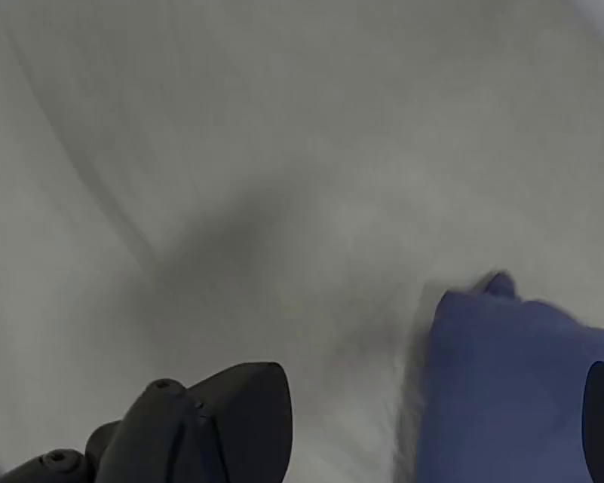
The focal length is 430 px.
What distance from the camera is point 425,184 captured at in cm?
33.1

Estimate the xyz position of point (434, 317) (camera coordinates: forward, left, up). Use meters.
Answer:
(0.276, -0.086, -0.053)

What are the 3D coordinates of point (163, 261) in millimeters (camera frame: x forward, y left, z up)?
(239, 78, -12)

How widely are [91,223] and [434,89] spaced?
333 millimetres

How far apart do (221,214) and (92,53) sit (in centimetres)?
15.6

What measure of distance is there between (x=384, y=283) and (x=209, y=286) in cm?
11.2

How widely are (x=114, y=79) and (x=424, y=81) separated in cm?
28.6

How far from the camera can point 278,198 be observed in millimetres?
279

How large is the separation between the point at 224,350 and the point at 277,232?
0.080 meters

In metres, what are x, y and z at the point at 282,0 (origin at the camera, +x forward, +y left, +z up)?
(0.370, 0.031, 0.226)

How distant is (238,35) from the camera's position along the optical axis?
1.087 feet

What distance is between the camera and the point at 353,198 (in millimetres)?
301

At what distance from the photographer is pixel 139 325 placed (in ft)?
0.725

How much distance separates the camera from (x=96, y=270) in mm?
224

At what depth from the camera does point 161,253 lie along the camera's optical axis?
0.240 meters

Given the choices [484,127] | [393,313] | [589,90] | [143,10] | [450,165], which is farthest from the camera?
[589,90]

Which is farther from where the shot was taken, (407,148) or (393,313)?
(407,148)

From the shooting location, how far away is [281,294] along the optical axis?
9.97 inches

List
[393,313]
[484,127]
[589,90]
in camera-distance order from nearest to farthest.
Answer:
[393,313], [484,127], [589,90]

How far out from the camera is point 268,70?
326mm

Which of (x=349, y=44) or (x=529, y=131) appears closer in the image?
(x=349, y=44)

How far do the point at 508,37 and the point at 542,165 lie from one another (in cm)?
26.9

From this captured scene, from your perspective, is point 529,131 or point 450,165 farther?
point 529,131
